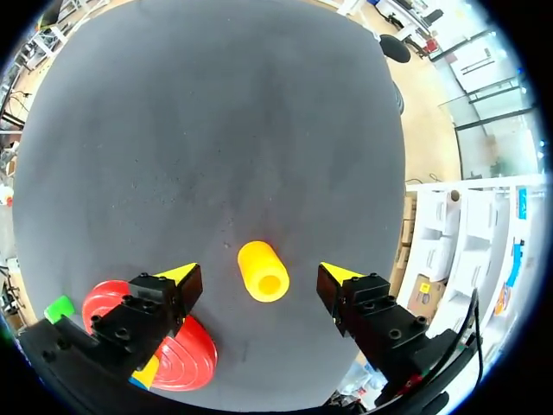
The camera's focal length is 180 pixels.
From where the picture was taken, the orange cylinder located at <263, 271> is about 101 mm away.
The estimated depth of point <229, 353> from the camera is 146 mm.
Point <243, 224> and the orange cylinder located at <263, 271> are 55 mm apart.
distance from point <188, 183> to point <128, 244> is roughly 84 mm
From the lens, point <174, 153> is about 139 mm away.
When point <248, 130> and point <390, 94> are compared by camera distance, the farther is point <390, 94>.
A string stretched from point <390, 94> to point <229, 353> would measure 389 mm.
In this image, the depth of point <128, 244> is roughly 130 mm.
